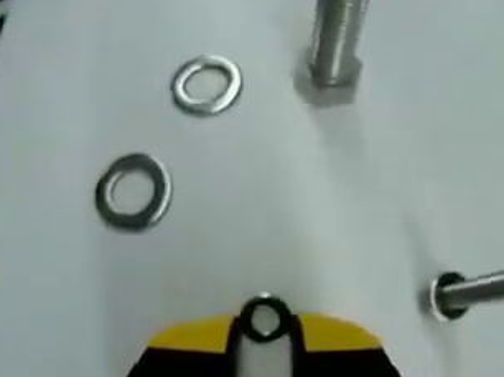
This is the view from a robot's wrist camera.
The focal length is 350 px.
### Tell me how wide the small washer near (219, 102) is.
3.5 centimeters

